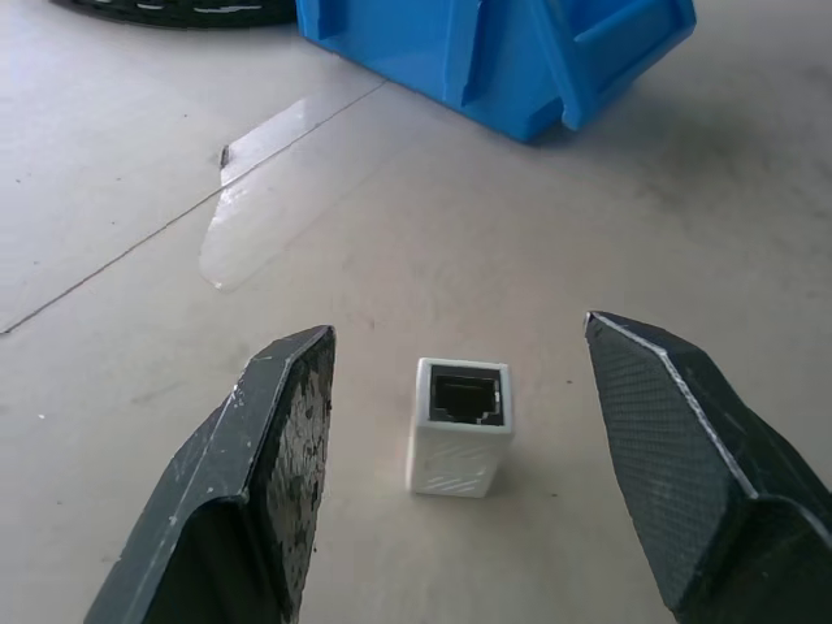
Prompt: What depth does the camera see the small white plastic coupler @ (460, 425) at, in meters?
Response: 0.104

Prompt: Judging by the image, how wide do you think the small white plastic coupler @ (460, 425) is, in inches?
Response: 0.8

